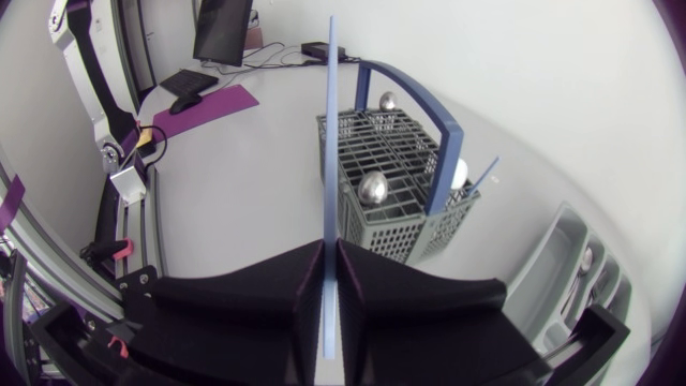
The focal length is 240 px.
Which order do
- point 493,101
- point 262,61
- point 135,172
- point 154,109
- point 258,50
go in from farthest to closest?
point 258,50, point 262,61, point 154,109, point 493,101, point 135,172

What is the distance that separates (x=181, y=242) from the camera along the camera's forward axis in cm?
32.6

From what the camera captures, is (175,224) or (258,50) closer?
(175,224)

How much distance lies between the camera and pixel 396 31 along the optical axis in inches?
31.78

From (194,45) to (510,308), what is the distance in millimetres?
1690

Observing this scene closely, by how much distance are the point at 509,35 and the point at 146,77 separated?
15.961ft

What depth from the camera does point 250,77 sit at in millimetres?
889

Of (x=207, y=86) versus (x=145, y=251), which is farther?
(x=207, y=86)

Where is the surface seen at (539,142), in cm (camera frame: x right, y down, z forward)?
(60.2, -11.3, 51.5)

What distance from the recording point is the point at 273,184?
42.6cm

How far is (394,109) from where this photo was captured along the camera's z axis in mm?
388

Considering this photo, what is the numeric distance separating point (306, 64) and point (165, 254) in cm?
93.1

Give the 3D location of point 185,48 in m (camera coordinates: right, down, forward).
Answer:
(-2.444, -2.191, 3.068)

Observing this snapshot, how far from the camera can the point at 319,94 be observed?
729 mm

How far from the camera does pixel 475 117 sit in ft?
2.166

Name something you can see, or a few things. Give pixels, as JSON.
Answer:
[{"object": "basket", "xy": [391, 177]}]

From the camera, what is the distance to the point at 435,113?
0.608 ft

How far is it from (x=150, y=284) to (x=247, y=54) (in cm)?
136.6
